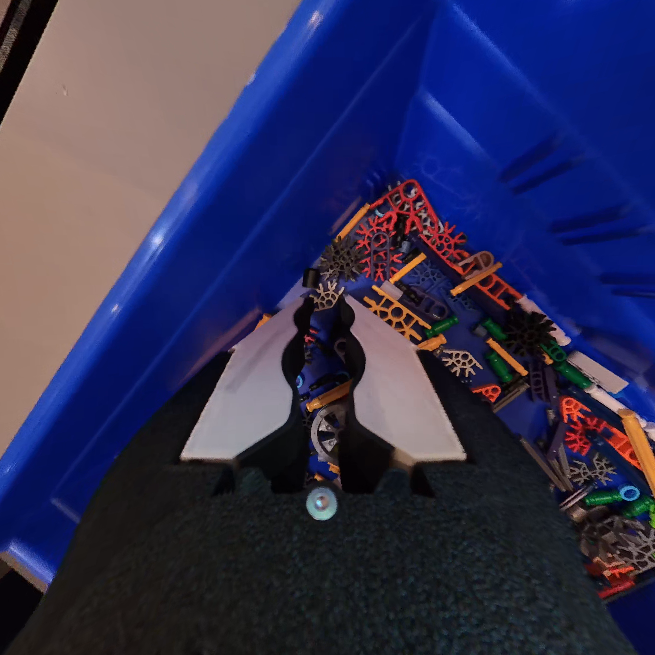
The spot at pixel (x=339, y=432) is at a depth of 159 millimetres.
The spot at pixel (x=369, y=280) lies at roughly 147 millimetres from the camera.
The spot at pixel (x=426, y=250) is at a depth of 135 millimetres.
